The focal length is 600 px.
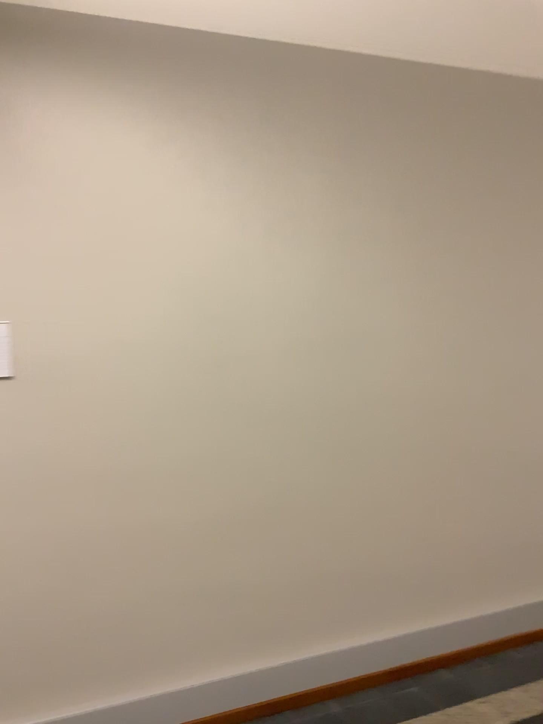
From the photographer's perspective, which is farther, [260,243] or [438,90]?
[438,90]

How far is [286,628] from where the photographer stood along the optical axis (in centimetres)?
272

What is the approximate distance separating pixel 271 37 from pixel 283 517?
221 cm

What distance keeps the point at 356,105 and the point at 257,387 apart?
1.47 metres

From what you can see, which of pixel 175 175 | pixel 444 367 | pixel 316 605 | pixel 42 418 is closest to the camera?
pixel 42 418

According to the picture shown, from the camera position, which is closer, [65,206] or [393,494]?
[65,206]

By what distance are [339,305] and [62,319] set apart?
1.25 m

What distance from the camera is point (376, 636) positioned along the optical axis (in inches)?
113

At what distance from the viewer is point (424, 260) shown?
10.0ft

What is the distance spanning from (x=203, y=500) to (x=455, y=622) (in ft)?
4.81

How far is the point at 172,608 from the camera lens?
2535 mm

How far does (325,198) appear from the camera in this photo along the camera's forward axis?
2854 mm

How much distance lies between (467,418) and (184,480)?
59.5 inches

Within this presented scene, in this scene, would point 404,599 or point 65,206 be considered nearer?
point 65,206

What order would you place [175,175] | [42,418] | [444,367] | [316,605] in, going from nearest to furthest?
[42,418]
[175,175]
[316,605]
[444,367]

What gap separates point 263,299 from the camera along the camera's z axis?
2725 millimetres

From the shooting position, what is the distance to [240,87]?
2721mm

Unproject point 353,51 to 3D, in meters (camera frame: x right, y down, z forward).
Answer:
(0.41, -1.48, 2.94)

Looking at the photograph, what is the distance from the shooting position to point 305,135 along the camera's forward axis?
2830mm

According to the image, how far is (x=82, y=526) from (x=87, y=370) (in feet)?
2.05

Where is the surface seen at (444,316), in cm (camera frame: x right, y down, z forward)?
(89, -19, 309)

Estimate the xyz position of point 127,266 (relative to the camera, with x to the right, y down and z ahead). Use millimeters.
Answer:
(-596, -368, 2506)

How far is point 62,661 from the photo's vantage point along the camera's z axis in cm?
237
